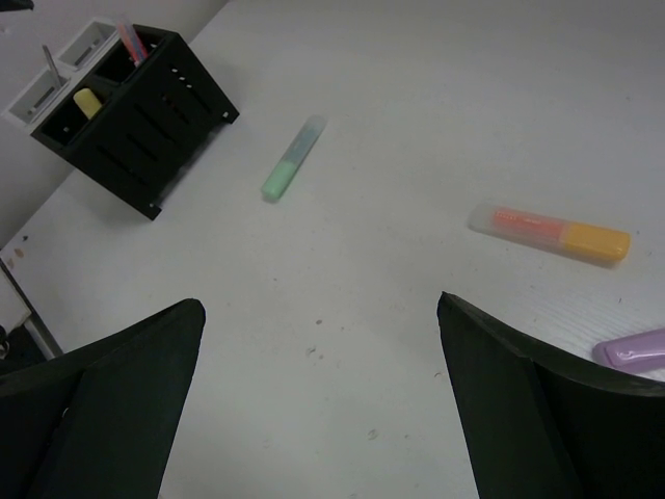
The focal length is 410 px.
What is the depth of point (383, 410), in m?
0.33
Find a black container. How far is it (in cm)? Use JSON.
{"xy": [162, 108], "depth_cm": 47.7}
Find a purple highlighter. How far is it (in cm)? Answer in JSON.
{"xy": [634, 353], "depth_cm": 27.0}
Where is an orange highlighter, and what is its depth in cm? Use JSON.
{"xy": [583, 239], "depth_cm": 31.2}
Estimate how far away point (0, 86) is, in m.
0.58
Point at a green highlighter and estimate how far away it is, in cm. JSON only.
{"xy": [292, 160], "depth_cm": 46.8}
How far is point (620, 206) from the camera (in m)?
0.33
